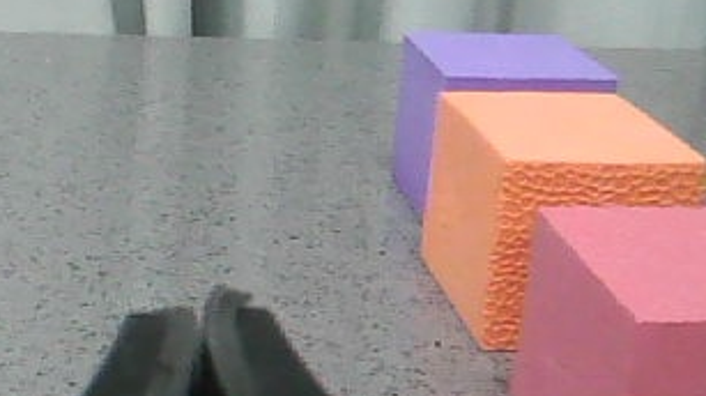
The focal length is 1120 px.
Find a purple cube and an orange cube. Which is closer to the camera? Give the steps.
Purple cube: pixel (440, 58), depth: about 40.6 cm
Orange cube: pixel (518, 150), depth: about 31.6 cm
Compare the depths: 31.6 < 40.6
Closer to the camera: orange cube
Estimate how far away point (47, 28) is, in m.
0.65
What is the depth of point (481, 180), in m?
0.33
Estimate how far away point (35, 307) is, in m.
0.34
